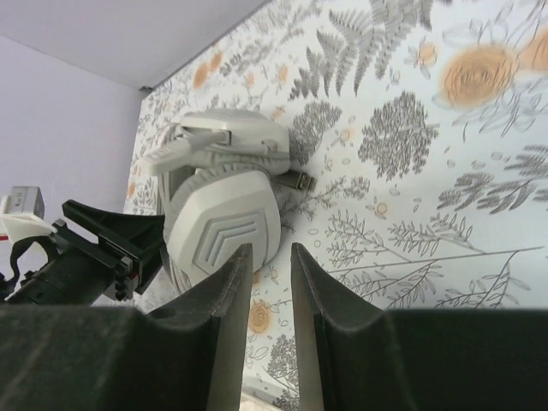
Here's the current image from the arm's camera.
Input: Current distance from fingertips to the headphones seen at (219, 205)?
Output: About 0.09m
